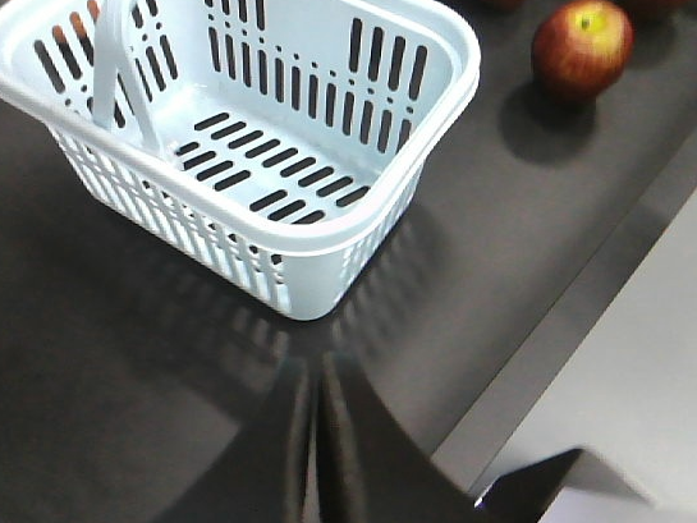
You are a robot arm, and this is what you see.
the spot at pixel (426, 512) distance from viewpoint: 0.07 metres
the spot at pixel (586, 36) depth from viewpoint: 0.48 metres
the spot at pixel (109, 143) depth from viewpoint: 0.32 metres
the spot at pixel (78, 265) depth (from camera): 0.45 metres
